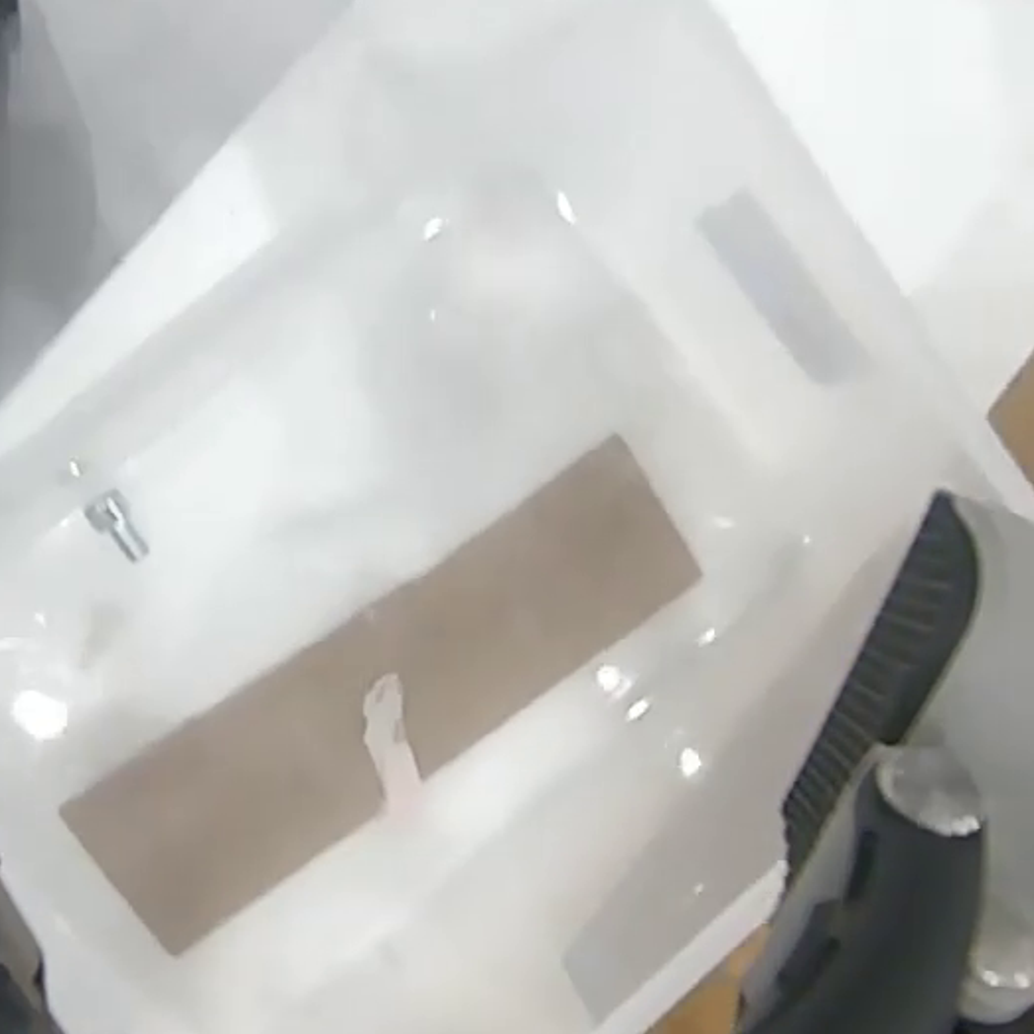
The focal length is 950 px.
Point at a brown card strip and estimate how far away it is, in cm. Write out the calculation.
Location: (267, 780)
Opposite edges: (115, 884), (664, 509)
Size in the image = √((664 − 115)² + (884 − 509)²) = 665 px
True size ≈ 21.7 cm
Depth = focal length × true size / size in the image = 950 × 21.7 / 665 = 31.0 cm
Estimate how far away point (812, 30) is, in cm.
31.7
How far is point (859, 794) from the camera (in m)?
0.083
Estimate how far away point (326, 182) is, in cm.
28.7
